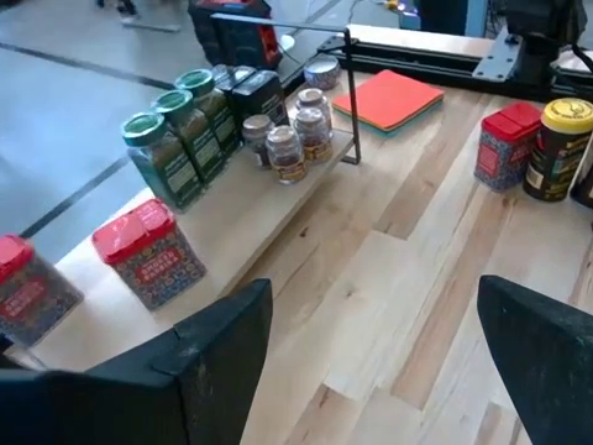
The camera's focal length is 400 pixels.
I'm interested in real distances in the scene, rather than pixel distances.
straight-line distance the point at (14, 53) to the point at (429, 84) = 4054 mm
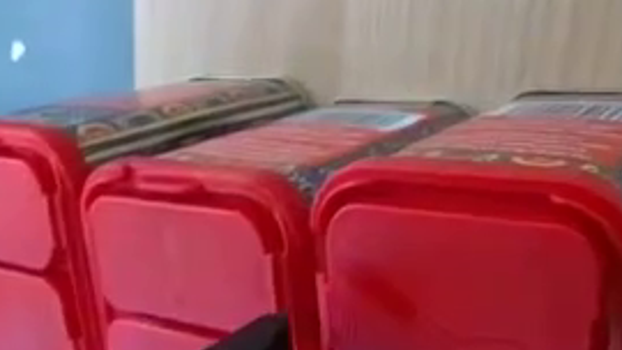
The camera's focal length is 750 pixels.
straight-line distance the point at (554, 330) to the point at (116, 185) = 72 mm
